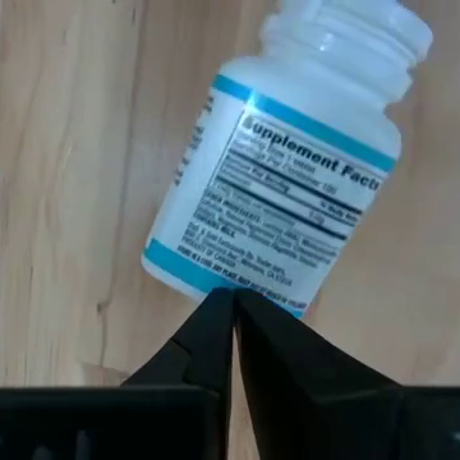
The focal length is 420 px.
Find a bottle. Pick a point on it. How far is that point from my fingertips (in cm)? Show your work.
Where the fingertips would meet: at (233, 306), depth ≈ 11.0 cm
Bottle: at (289, 161), depth ≈ 9.5 cm
Forward = object depth − fingertip depth = 9.5 − 11.0 = -1.5 cm
Right of the fingertips ≈ 1.1 cm
Down from the fingertips ≈ -3.6 cm
Straight-line distance = √(forward² + right² + down²) = √((-1.5)² + 1.1² + (-3.6)²) = 4.1 cm
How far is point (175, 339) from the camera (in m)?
0.075
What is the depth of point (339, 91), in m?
0.093
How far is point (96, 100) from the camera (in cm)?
15.0
